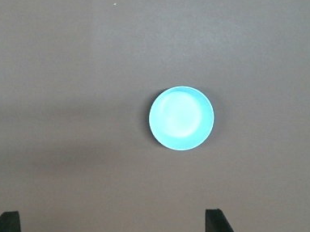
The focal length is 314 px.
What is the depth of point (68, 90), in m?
0.613
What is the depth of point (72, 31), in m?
0.600
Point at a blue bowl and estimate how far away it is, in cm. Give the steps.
Pixel: (180, 118)
Edges: (151, 133), (211, 103)
Apparent span = √((211 − 151)² + (133 − 103)²) = 67 px
Real span ≈ 12.5 cm
Depth = focal length × real span / apparent span = 314 × 12.5 / 67 = 58.6 cm
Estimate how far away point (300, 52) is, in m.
0.604
